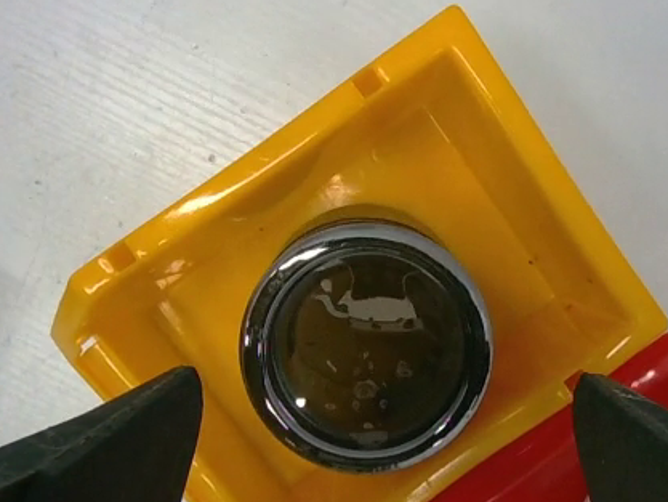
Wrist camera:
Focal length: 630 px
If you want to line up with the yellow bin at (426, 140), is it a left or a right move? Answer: Right
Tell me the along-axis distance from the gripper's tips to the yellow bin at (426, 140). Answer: 13.7 centimeters
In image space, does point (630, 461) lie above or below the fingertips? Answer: Below
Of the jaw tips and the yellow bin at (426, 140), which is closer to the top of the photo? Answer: The yellow bin at (426, 140)
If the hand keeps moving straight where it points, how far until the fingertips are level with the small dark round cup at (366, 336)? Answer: 1.5 centimeters
